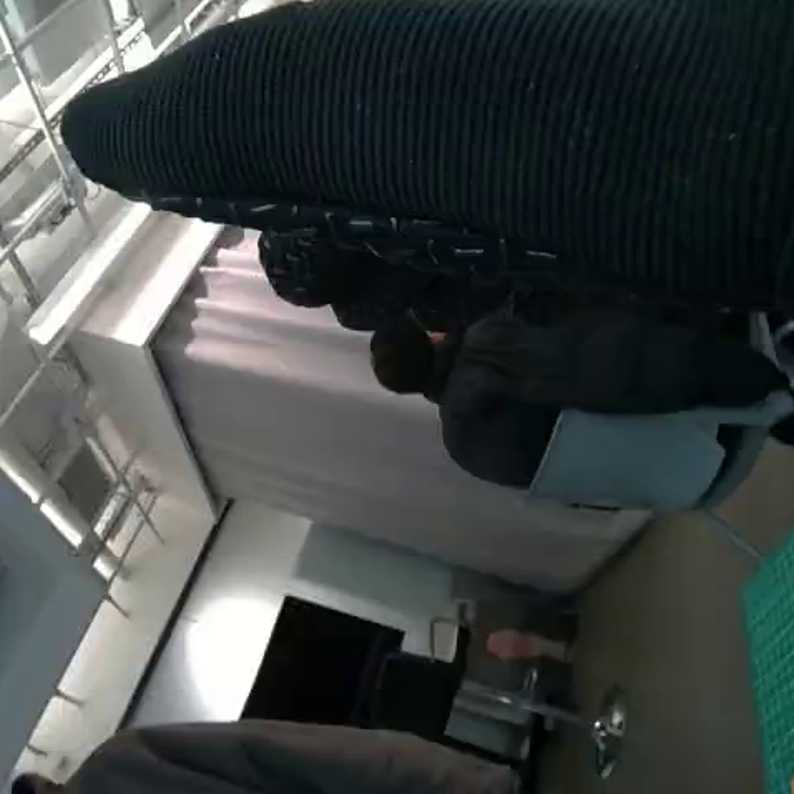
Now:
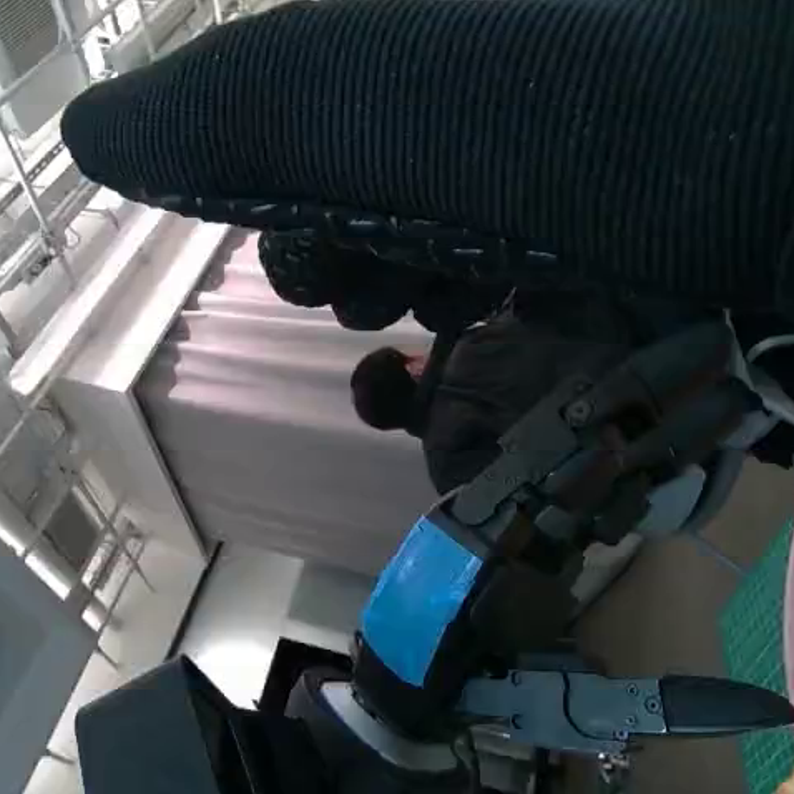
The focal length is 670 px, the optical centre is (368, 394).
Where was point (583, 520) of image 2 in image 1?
moved
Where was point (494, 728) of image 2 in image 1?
moved
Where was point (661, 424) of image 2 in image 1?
moved
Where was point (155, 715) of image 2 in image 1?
moved
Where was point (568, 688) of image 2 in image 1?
moved
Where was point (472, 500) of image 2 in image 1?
moved
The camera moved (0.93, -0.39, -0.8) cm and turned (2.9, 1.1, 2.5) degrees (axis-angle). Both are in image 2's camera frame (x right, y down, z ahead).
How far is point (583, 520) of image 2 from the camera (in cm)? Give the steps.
Same point in image 1: it moved, so can't triangulate
Estimated depth ≈ 19.5 cm
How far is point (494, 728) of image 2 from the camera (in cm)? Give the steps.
Same point in image 1: it moved, so can't triangulate
Estimated depth ≈ 20.1 cm
